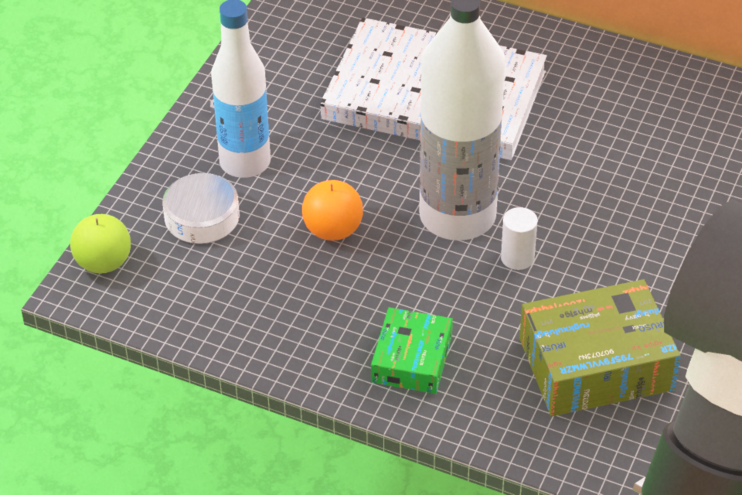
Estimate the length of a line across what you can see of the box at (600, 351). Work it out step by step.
Actual size ≈ 12.2 cm
Opposite edges: (588, 291), (612, 403)
Apparent size = √((612 - 588)² + (403 - 291)²) = 115 px
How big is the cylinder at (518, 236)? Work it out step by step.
Actual size ≈ 7.1 cm
Opposite edges: (516, 269), (521, 207)
Apparent size = √((521 - 516)² + (269 - 207)²) = 62 px
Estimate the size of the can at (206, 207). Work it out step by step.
Actual size ≈ 8.3 cm
Opposite edges: (164, 211), (238, 205)
Apparent size = √((238 - 164)² + (211 - 205)²) = 74 px
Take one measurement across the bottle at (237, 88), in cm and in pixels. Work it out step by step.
Actual size ≈ 6.0 cm
Opposite edges: (212, 90), (265, 86)
Apparent size = √((265 - 212)² + (90 - 86)²) = 53 px
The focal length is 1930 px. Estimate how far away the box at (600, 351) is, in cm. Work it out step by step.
Distance = focal length × actual size / apparent size = 1930 × 12.2 / 115 = 204.7 cm
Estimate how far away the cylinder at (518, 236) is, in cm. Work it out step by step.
Distance = focal length × actual size / apparent size = 1930 × 7.1 / 62 = 221.0 cm
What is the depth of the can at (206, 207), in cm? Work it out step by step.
Distance = focal length × actual size / apparent size = 1930 × 8.3 / 74 = 216.5 cm
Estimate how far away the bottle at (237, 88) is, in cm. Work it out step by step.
Distance = focal length × actual size / apparent size = 1930 × 6.0 / 53 = 218.5 cm
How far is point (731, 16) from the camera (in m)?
2.351
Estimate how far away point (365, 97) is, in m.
2.303
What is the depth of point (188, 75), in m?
3.274
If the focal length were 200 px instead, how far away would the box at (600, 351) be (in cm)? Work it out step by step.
Distance = focal length × actual size / apparent size = 200 × 12.2 / 115 = 21.2 cm
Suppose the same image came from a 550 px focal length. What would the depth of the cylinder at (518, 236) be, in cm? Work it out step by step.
Distance = focal length × actual size / apparent size = 550 × 7.1 / 62 = 63.0 cm
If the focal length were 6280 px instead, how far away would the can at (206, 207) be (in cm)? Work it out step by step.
Distance = focal length × actual size / apparent size = 6280 × 8.3 / 74 = 704.4 cm
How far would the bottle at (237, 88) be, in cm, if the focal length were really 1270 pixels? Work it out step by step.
Distance = focal length × actual size / apparent size = 1270 × 6.0 / 53 = 143.8 cm
